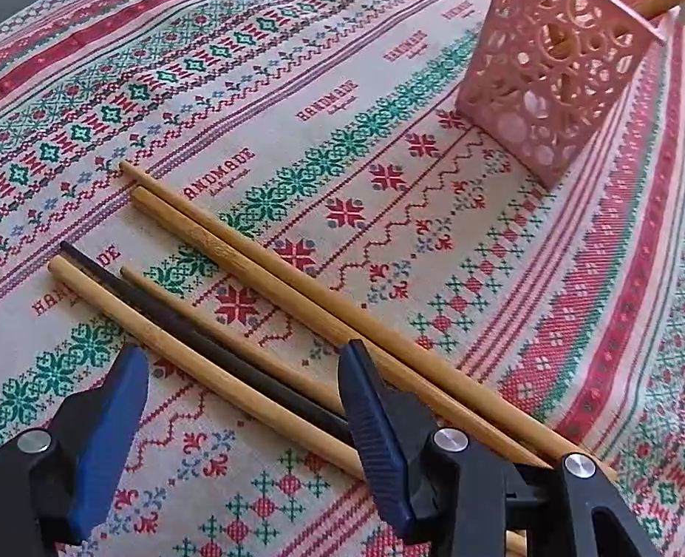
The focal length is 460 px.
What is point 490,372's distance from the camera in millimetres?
146

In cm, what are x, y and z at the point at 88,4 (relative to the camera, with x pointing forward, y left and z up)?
(20.4, 14.4, 16.5)

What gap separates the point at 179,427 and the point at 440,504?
0.082 meters

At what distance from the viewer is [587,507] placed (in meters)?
0.065

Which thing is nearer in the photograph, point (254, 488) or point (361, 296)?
point (254, 488)

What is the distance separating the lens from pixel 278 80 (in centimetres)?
19.2

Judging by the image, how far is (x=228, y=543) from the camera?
0.110 m

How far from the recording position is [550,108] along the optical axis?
0.169 meters

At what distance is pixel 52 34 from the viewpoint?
18.9 centimetres

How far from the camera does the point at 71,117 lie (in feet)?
0.547

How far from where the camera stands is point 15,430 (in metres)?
0.109

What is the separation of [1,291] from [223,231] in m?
0.084

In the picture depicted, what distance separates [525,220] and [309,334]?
103 millimetres

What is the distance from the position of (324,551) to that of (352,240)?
103 mm

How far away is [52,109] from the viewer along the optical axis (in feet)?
0.547

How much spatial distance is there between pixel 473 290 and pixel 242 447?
9.4cm

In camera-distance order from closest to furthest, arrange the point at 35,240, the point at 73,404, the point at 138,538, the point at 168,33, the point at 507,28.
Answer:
the point at 73,404 < the point at 138,538 < the point at 35,240 < the point at 507,28 < the point at 168,33

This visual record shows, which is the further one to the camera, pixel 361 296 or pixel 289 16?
pixel 289 16

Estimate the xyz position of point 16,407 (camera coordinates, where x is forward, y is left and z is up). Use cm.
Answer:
(11.2, 9.9, -4.4)

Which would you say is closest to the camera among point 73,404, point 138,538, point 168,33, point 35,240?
point 73,404

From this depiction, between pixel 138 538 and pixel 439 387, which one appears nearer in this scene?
pixel 138 538

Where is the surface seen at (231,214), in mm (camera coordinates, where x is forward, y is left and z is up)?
(157, 39, 22)

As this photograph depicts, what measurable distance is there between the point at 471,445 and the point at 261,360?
7.2cm
